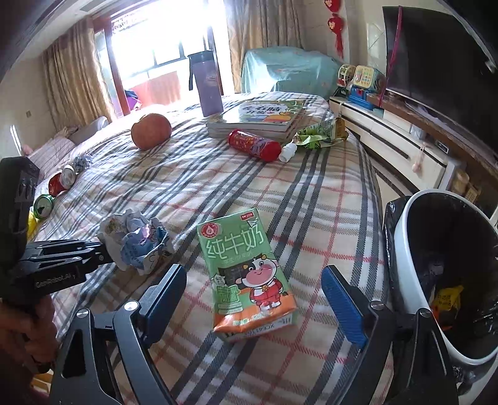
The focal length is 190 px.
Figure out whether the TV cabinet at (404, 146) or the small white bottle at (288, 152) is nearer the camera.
The small white bottle
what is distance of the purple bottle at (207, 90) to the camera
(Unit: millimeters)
431 mm
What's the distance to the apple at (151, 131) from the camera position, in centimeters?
34.5 cm
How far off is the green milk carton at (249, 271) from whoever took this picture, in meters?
0.114 m
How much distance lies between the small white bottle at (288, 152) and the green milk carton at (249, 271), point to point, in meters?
0.185 m
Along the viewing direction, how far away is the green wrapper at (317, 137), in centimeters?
24.3 cm
